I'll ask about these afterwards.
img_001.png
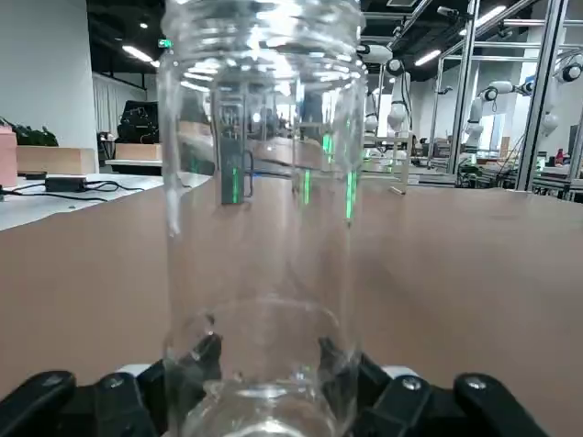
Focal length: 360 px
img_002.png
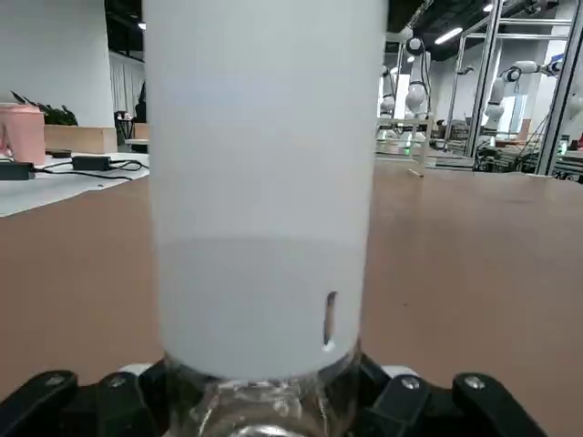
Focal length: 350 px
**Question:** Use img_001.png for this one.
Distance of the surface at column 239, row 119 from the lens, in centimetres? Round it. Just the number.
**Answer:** 8

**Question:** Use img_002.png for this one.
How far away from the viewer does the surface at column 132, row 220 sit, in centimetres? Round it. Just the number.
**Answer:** 47

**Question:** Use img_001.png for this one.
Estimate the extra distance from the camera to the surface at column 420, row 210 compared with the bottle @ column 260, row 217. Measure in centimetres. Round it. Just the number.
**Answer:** 70

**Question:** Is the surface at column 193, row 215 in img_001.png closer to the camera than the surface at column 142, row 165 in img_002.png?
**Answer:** Yes

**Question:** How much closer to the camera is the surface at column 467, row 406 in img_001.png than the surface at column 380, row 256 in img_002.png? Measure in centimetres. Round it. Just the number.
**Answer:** 29

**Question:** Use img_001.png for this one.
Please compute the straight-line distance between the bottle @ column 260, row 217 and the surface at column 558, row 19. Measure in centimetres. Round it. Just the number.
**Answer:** 164

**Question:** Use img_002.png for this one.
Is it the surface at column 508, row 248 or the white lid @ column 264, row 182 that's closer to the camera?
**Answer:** white lid @ column 264, row 182

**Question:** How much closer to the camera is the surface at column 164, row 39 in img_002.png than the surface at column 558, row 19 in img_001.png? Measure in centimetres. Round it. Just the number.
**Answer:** 117

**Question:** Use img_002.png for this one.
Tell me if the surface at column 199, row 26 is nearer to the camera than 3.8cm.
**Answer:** No

